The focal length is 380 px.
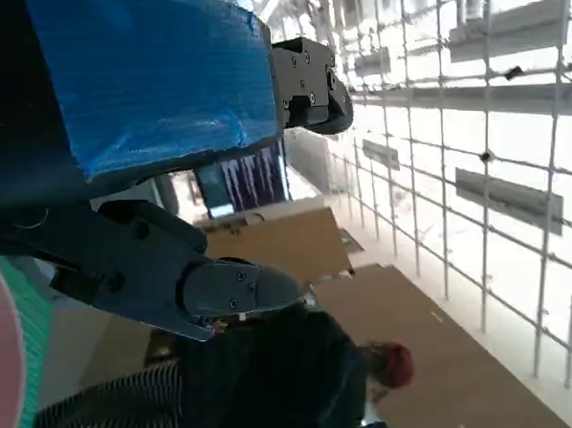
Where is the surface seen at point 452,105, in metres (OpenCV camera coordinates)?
(1.305, -0.849, 2.925)

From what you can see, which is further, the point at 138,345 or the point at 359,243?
the point at 359,243

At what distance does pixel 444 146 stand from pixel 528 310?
1409 millimetres

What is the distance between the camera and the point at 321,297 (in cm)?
301.1

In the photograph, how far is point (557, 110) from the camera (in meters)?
2.09

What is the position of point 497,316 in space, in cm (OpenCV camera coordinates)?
(162.8, 79.1, 284.0)

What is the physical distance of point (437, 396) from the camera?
79.25 inches

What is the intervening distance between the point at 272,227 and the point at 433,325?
152.7 cm

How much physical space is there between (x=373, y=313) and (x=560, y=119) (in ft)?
5.55

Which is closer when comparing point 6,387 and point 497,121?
point 6,387

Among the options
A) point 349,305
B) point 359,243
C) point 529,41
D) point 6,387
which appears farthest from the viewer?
point 359,243

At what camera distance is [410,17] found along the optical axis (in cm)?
314.0

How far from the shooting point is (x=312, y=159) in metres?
4.82

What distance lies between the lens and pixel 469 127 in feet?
9.32

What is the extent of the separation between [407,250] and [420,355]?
1.91 m

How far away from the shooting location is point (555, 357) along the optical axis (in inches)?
94.76

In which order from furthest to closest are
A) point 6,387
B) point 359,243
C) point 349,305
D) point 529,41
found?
point 359,243, point 349,305, point 529,41, point 6,387

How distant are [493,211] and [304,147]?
8.146ft

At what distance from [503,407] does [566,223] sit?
1.18 meters

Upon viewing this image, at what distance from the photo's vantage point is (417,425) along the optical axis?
187.6cm

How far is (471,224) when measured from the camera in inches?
122.44

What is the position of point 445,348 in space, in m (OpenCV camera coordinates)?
(1.006, 0.849, 2.337)
